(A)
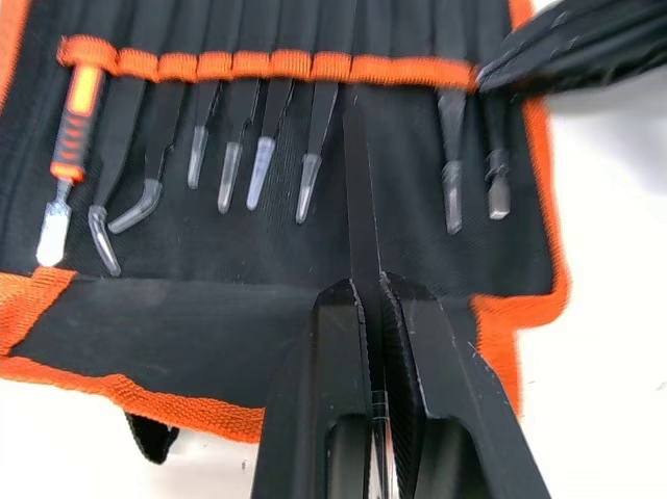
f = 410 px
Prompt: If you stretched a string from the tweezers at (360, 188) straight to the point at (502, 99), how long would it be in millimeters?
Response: 79

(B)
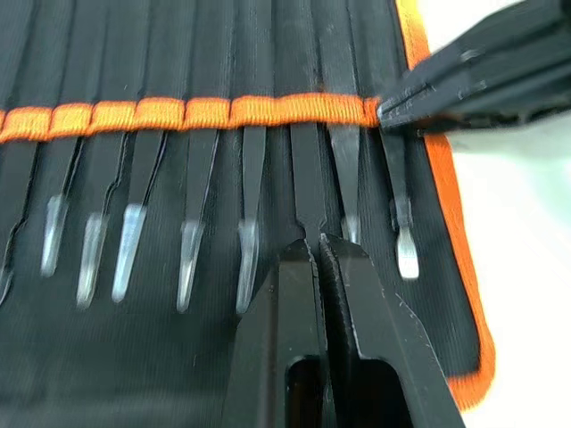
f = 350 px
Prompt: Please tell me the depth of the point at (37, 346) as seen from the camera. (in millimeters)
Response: 99

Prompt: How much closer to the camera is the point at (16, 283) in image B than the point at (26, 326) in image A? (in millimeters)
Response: 21

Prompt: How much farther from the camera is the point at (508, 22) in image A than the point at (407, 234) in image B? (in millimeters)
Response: 54

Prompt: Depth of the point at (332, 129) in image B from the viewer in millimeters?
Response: 118

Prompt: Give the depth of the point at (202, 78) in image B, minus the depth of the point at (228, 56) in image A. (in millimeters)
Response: -30

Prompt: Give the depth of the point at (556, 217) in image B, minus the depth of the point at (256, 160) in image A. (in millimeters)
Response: -36

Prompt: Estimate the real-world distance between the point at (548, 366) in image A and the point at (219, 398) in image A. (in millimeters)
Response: 98

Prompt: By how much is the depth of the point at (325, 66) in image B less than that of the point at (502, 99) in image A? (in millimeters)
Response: 27

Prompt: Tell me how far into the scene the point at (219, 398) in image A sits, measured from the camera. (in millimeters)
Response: 116

